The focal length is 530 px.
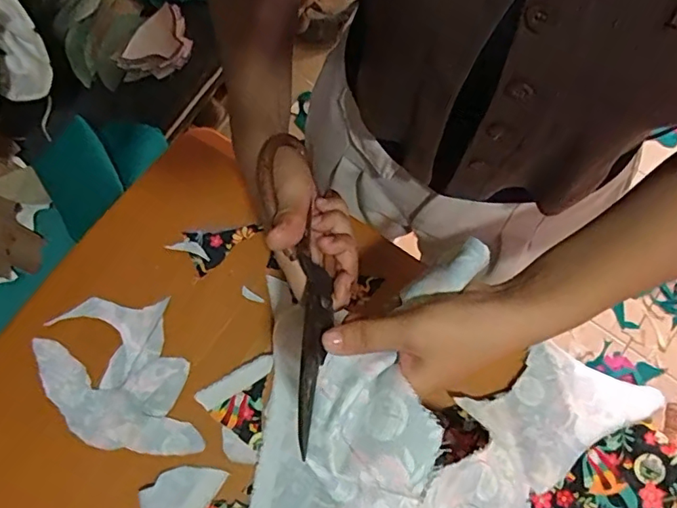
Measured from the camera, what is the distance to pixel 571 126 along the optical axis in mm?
273

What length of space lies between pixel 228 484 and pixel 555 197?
1.251 feet

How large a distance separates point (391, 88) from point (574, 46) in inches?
5.35

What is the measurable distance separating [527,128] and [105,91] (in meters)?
0.58

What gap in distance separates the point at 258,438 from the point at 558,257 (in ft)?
1.07

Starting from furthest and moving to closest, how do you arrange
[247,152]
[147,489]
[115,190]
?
[115,190]
[147,489]
[247,152]

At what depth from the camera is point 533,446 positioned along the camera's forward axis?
1.512ft

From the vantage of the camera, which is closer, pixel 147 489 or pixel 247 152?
pixel 247 152

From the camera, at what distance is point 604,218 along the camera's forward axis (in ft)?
1.11

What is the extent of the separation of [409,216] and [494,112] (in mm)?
268

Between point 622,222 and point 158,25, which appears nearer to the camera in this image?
point 622,222

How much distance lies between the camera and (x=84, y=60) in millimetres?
653

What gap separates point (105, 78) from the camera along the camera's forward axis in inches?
26.47

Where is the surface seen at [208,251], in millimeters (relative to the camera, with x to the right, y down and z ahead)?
(-132, -3, 538)

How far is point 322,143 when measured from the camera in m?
0.54

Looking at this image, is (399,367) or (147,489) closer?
(399,367)

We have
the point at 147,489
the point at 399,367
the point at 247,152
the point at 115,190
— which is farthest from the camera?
the point at 115,190

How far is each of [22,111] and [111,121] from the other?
10.9 cm

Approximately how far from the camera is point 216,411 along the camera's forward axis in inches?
19.99

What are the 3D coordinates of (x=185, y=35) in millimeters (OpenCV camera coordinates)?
(-198, -285, 684)

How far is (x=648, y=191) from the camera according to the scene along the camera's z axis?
333mm

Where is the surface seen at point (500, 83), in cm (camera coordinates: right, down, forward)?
(8.1, -8.6, 26.4)

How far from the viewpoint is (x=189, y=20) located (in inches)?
27.15
